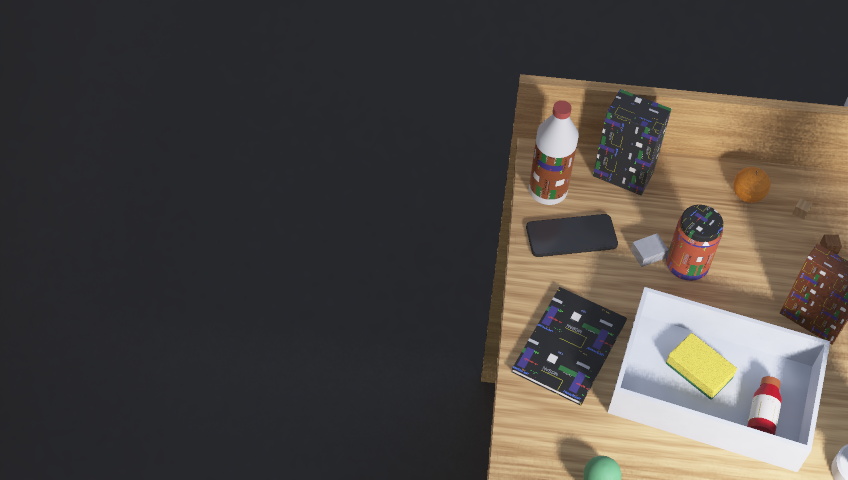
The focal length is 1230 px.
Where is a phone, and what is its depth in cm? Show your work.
Pixel: (571, 235)
Opposite edges: (529, 239), (614, 231)
Size in pixels = √((614 − 529)² + (239 − 231)²) = 85 px
Physical size ≈ 14.9 cm
Distance = focal length × physical size ÷ size in pixels = 1230 × 14.9 ÷ 85 = 215.6 cm
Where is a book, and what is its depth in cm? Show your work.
Pixel: (569, 346)
Opposite edges: (536, 327), (603, 363)
Size in pixels = √((603 − 536)² + (363 − 327)²) = 76 px
Physical size ≈ 12.3 cm
Distance = focal length × physical size ÷ size in pixels = 1230 × 12.3 ÷ 76 = 199.1 cm
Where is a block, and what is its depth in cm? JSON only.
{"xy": [831, 243], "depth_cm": 210.1}
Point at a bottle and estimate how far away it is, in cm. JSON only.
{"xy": [766, 406], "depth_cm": 189.3}
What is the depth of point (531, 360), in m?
1.969
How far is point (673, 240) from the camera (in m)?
2.040
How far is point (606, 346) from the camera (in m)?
1.988
